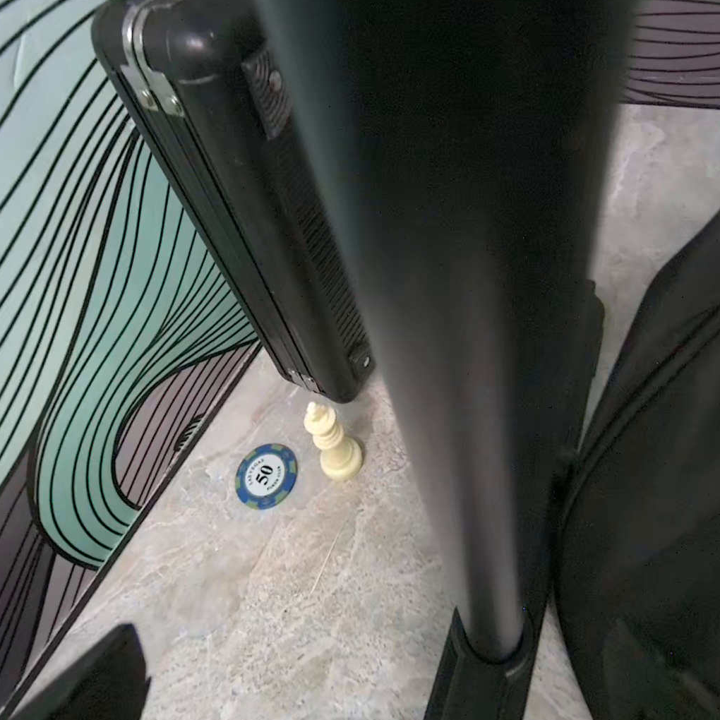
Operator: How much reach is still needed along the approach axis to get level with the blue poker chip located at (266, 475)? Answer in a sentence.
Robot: The gripper's remaining advance to be level with the blue poker chip located at (266, 475) is 7.1 inches.
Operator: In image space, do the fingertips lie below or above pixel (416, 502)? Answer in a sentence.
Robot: The fingertips appear below pixel (416, 502) in the picture.
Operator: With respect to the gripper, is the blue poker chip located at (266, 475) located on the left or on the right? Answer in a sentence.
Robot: For alignment with the blue poker chip located at (266, 475), the direction of travel is left.
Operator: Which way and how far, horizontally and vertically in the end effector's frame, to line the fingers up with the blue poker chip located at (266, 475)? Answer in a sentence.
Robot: Aligning the claw with the blue poker chip located at (266, 475) in the gripper's frame takes 2.7 inches left and 4.2 inches down.
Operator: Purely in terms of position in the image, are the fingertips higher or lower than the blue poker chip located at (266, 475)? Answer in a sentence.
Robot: The fingertips are lower in the image.
